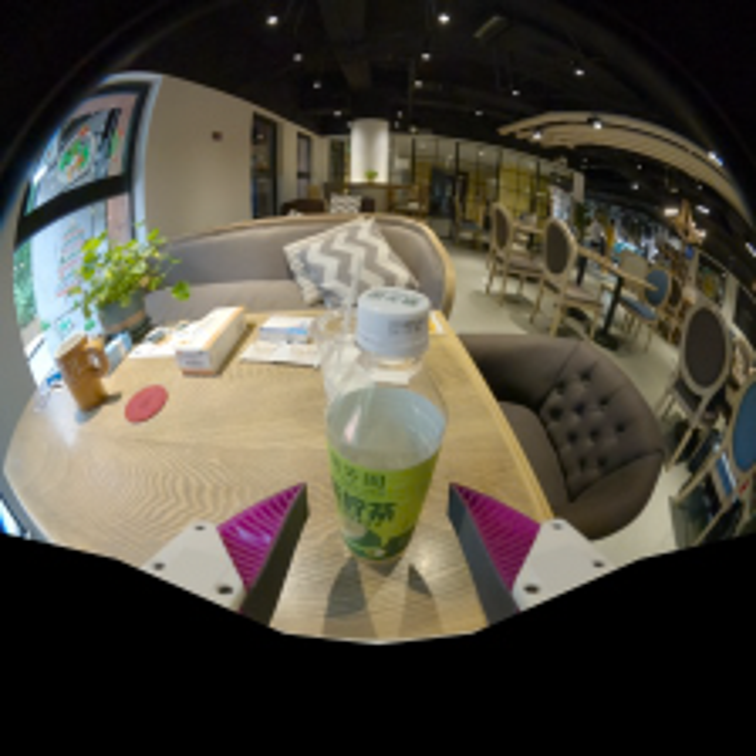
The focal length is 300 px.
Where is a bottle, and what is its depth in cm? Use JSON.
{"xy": [386, 416], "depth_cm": 13.0}
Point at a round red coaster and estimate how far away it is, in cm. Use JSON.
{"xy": [150, 399], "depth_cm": 36.6}
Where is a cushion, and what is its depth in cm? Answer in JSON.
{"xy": [339, 204], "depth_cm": 336.4}
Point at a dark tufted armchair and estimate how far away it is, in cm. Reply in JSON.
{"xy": [595, 443], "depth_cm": 53.2}
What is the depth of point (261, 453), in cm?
31.2
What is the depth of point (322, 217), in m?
1.37
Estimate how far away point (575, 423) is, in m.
0.62
